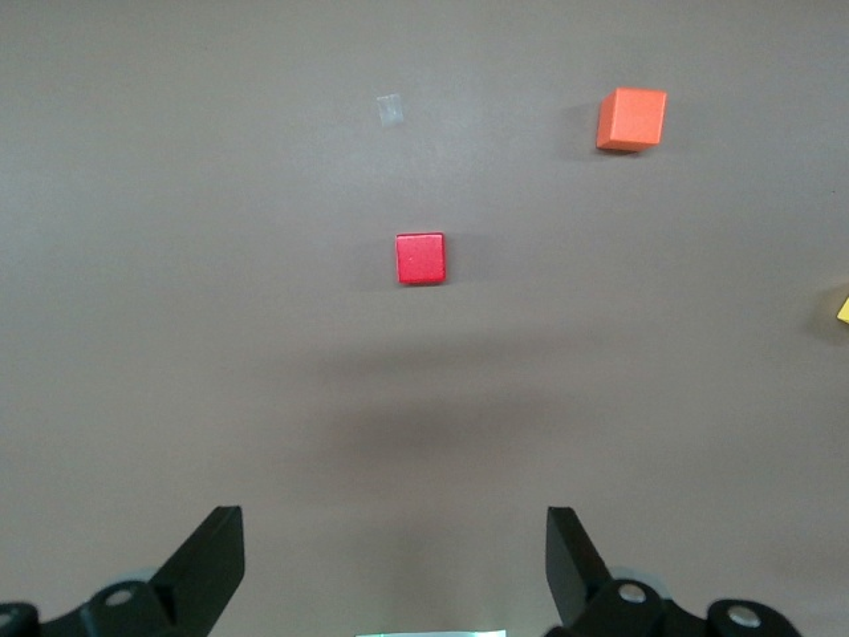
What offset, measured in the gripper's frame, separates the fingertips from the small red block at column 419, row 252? Right: 0.001 m, up: 0.103 m and forward: 0.376 m.
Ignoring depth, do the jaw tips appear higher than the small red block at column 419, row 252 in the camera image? No.
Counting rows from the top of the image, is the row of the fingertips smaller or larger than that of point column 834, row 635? Smaller.
